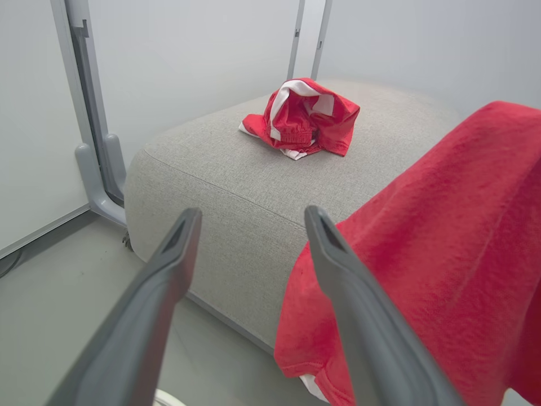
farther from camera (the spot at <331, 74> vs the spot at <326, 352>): The spot at <331, 74>
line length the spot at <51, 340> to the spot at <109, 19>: 681 millimeters
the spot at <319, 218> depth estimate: 94 millimeters
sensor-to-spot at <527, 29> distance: 874 millimeters
